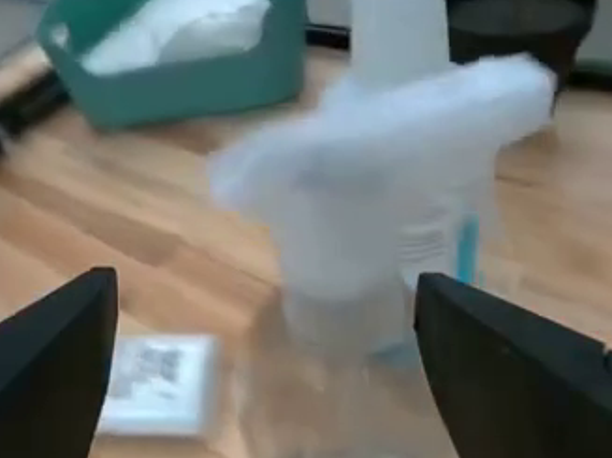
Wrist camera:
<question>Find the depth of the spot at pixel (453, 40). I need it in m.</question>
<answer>0.499 m, roughly.</answer>
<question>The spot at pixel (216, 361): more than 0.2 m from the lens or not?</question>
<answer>Yes.</answer>
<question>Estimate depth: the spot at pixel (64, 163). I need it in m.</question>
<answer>I'd say 0.594 m.</answer>
